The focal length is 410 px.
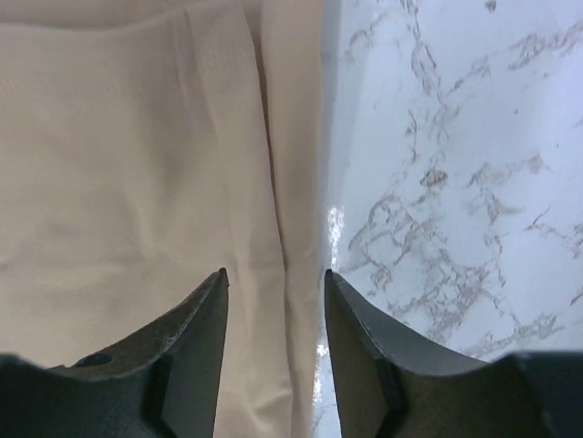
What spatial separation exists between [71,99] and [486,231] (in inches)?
7.90

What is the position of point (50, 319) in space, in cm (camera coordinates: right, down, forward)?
(-11.5, 4.8, 18.7)

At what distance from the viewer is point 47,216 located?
17.8cm

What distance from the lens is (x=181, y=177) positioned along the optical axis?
18.1 centimetres

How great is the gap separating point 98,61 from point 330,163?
0.110 m

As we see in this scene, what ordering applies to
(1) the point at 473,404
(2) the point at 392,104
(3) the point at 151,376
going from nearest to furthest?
(1) the point at 473,404, (3) the point at 151,376, (2) the point at 392,104

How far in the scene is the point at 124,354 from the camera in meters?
0.077

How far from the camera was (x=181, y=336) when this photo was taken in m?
0.088

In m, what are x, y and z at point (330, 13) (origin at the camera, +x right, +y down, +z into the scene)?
(0.018, -0.094, 0.187)

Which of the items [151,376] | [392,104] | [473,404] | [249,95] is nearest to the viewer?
[473,404]

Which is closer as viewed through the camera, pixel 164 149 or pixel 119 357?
pixel 119 357

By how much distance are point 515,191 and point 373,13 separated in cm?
10.9

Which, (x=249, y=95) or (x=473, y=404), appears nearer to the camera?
(x=473, y=404)

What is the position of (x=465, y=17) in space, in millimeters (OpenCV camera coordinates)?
(80, -93, 189)

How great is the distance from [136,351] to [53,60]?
143 millimetres

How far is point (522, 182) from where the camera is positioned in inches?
7.88

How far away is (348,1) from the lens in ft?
0.611

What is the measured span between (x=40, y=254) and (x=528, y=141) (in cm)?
23.7

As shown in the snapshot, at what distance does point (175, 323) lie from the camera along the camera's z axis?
9.6cm

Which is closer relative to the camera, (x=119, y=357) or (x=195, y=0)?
(x=119, y=357)

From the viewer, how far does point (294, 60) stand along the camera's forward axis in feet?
0.560

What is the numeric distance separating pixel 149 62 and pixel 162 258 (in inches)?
3.42

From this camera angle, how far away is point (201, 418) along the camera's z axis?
97 mm
